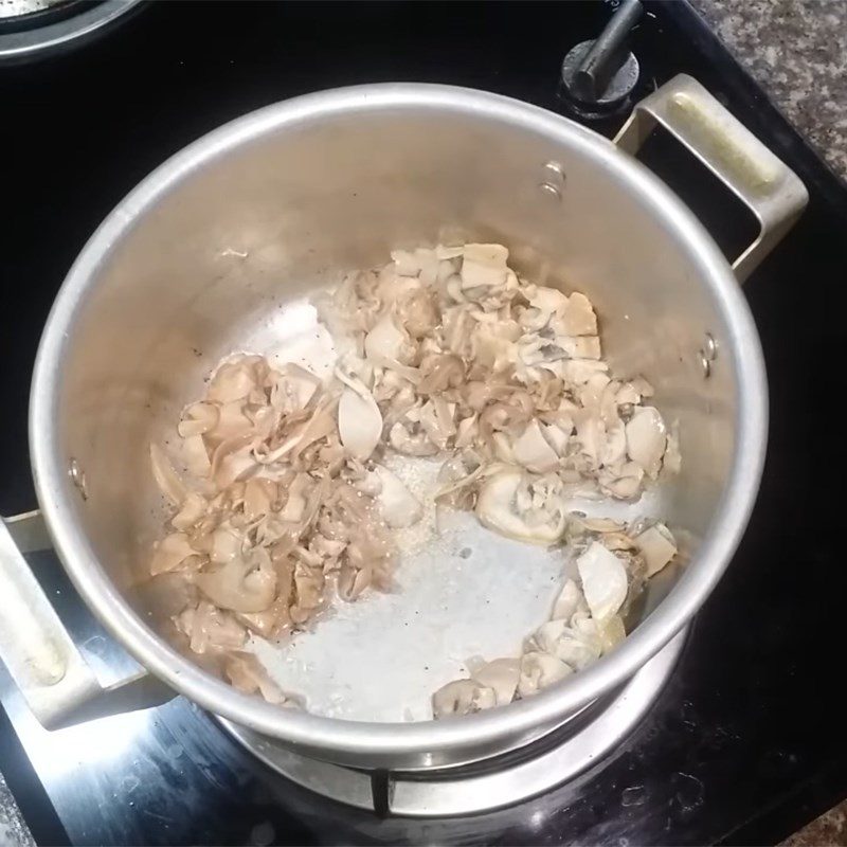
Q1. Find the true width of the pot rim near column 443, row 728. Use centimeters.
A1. Around 23.3cm, I'd say.

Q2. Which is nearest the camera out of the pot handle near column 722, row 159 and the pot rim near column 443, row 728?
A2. The pot rim is closer to the camera.

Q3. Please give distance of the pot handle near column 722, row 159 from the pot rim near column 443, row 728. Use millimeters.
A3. Straight line: 215mm.

